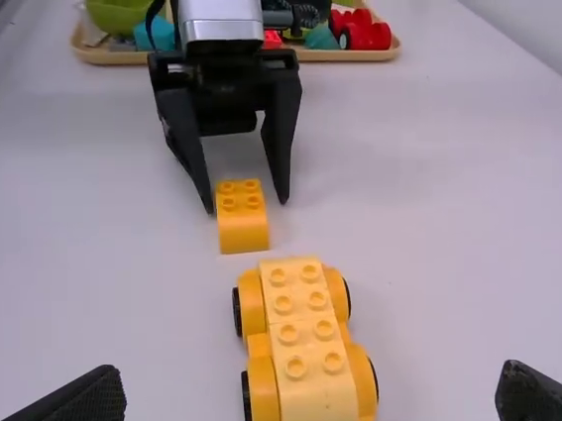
Is the arm lined up on the block seen at (242, 218), give or take 3cm? Return a boolean.
=> False
From the fingertips, how far forward (along the gripper axis) is the block seen at (242, 218), in centimeters?
=> 15.5
